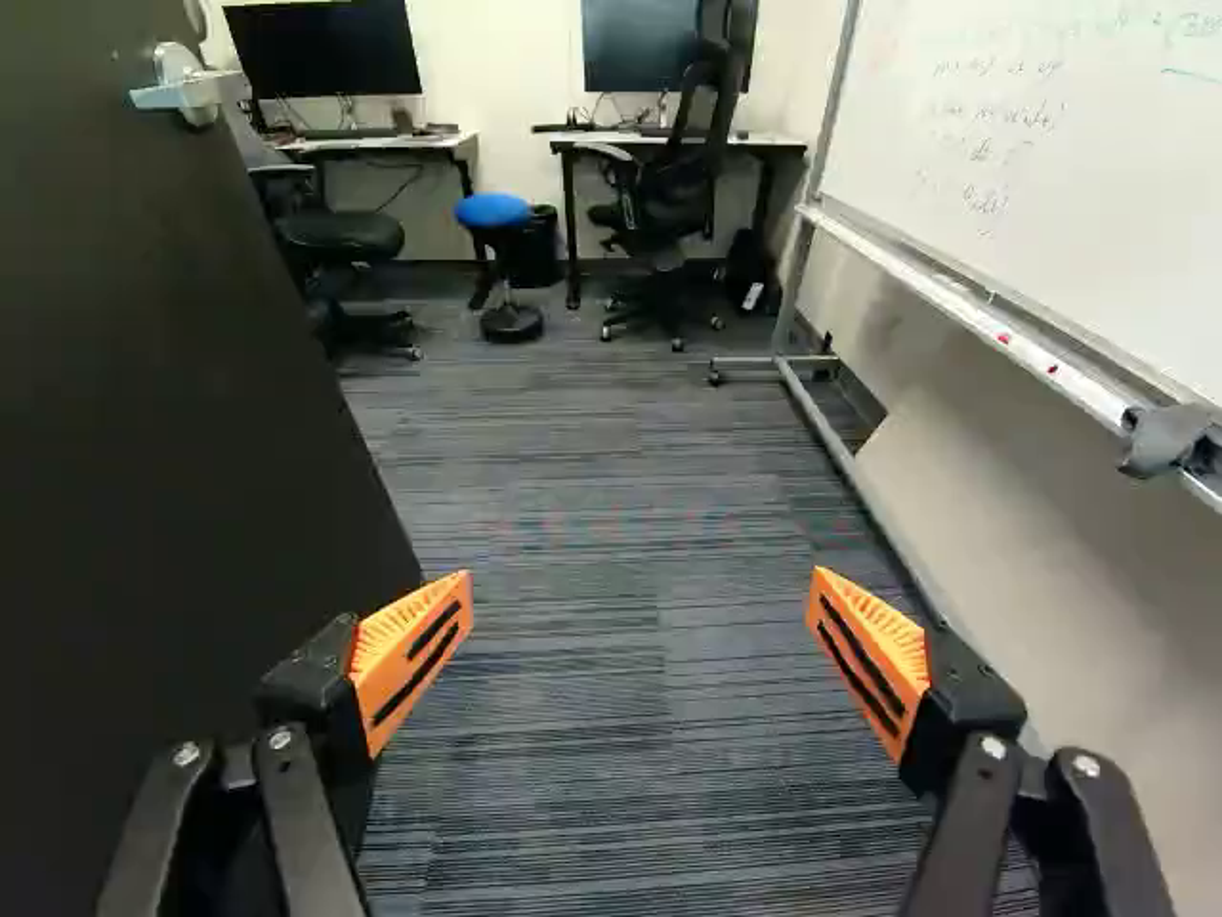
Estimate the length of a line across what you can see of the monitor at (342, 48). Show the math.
Real span ~ 80.3 cm
Endpoints: (238, 50), (413, 47)
Span in pixels = sqrt((413 - 238)**2 + (50 - 47)**2) = 175 px
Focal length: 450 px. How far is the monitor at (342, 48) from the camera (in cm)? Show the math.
Distance from the camera = focal length * real span / span in pixels = 450 * 80.3 / 175 = 206.5 cm
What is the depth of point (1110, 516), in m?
0.748
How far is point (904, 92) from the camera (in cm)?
105.1
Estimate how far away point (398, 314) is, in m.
2.285
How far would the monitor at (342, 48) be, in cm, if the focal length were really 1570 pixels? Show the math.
Distance from the camera = focal length * real span / span in pixels = 1570 * 80.3 / 175 = 720.4 cm
